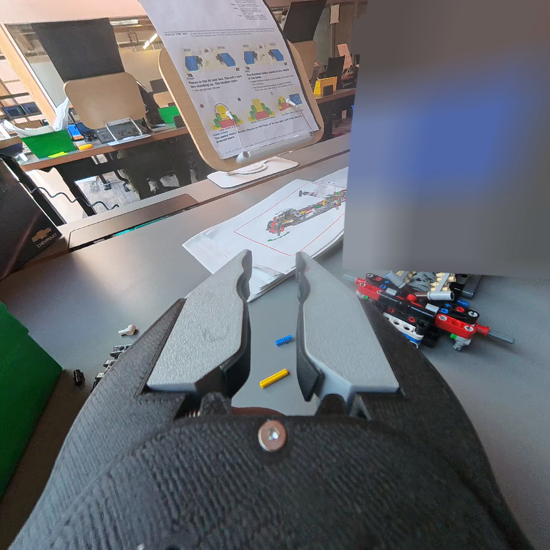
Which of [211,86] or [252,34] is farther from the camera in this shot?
[252,34]

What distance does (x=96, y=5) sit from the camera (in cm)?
399.9

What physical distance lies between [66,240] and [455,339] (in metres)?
0.624

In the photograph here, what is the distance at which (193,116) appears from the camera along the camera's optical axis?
0.435 metres

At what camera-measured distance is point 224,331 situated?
0.079 m

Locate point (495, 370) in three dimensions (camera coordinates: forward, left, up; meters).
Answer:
(0.166, -0.158, -0.069)

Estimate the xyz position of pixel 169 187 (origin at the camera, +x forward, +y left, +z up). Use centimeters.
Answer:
(235.5, 107.4, 89.6)

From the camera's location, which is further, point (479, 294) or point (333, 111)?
point (333, 111)

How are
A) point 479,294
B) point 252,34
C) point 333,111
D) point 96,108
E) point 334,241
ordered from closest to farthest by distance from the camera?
point 479,294, point 334,241, point 252,34, point 96,108, point 333,111

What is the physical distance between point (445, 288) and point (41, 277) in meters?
0.526

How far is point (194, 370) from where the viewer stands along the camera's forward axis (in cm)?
6.7

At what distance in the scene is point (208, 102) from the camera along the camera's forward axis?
17.63 inches

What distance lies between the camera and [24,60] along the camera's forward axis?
12.707ft

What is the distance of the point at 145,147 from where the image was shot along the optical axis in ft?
4.873

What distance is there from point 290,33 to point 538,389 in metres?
2.198

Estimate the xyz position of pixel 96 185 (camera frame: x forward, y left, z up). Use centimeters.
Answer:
(343.1, 265.1, 133.5)

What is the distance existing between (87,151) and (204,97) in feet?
4.054

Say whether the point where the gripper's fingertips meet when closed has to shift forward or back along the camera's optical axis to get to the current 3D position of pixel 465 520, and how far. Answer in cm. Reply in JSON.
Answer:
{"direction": "back", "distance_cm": 11.3}

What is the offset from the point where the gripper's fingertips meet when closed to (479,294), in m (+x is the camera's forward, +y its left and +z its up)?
(0.065, -0.193, -0.034)

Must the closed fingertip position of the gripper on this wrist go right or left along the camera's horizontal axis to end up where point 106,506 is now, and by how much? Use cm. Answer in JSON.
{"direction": "left", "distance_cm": 3.0}

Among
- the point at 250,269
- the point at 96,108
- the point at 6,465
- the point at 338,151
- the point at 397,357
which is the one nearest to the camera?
the point at 397,357

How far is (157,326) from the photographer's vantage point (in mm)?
81

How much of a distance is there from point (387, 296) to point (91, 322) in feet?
1.027

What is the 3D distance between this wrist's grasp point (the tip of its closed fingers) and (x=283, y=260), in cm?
13.1

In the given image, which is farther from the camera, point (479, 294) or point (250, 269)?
point (479, 294)

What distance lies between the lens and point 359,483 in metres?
0.043

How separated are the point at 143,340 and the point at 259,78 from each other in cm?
61.8
